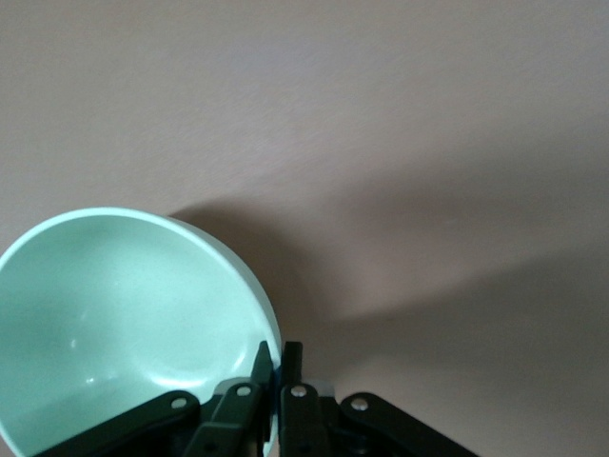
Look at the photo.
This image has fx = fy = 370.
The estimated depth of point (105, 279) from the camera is 17.8 cm.
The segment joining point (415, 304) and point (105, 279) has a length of 15.3 cm.
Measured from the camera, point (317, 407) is 11.0 cm away.
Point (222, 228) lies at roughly 19.5 cm from the camera.
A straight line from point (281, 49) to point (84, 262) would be 13.6 cm long.
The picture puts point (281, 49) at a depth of 17.5 cm.
